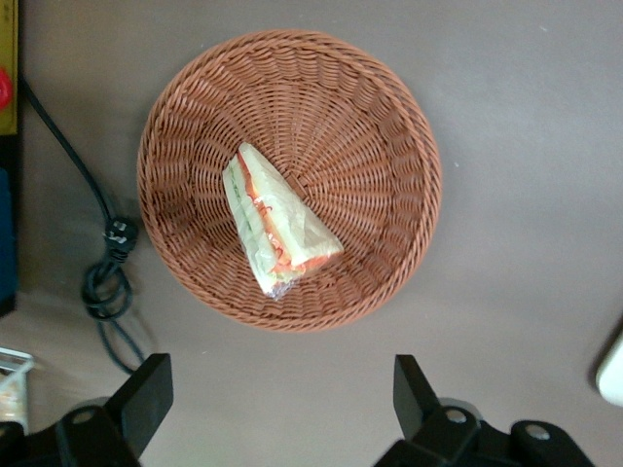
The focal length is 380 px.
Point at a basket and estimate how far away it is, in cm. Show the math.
Pixel: (184, 118)
Edges: (138, 180), (441, 180)
Size in the image = 441 - 138 = 303 px
True size ≈ 29.1 cm
Distance = focal length · true size / size in the image = 380 · 29.1 / 303 = 36.5 cm
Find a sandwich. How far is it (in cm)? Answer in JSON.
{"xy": [275, 224], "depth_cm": 32.4}
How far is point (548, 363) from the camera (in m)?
0.461
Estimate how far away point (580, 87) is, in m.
0.359
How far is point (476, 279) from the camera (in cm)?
43.2
